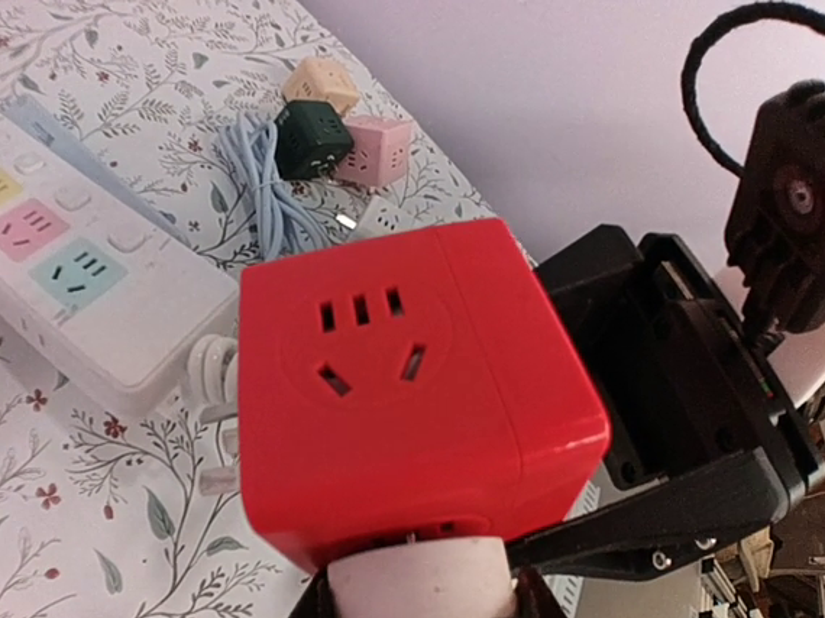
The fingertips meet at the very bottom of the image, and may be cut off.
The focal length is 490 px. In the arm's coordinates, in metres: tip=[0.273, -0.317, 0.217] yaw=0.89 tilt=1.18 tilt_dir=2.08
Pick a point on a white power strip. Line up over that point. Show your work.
White power strip: at (112, 297)
Going straight down, the gripper lands at: (165, 595)
Gap right in the image ≈ -0.076 m
Gap up in the image ≈ 0.105 m
Image right, in the arm's axes = (cos(yaw), sin(yaw)) = (cos(0.89), sin(0.89)) = (0.629, 0.777)
Image up, in the arm's axes = (-sin(yaw), cos(yaw)) = (-0.777, 0.629)
Move = gap right · image right + gap up · image up = -0.076 · (0.629, 0.777) + 0.105 · (-0.777, 0.629) = (-0.129, 0.007) m
Goal = tip + move = (0.273, -0.317) + (-0.129, 0.007) = (0.144, -0.310) m
Distance to move = √((-0.129)² + 0.007²) = 0.129 m
Lined up already (within 0.02 m)? 0.129 ≥ 0.02, so no
